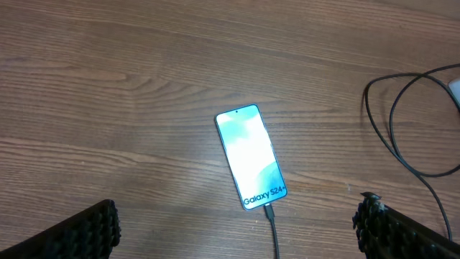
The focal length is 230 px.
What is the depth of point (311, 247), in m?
0.368
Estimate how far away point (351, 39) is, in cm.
45.9
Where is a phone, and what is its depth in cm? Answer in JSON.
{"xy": [251, 157], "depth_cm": 37.3}
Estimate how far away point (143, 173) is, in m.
0.349
